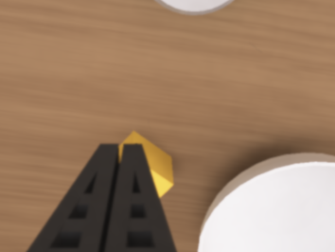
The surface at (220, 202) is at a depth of 40.6 cm.
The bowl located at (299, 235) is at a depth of 50.0 cm.
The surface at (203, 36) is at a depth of 39.6 cm.
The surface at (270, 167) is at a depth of 39.4 cm.
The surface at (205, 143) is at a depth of 44.8 cm.
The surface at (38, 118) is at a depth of 42.9 cm.
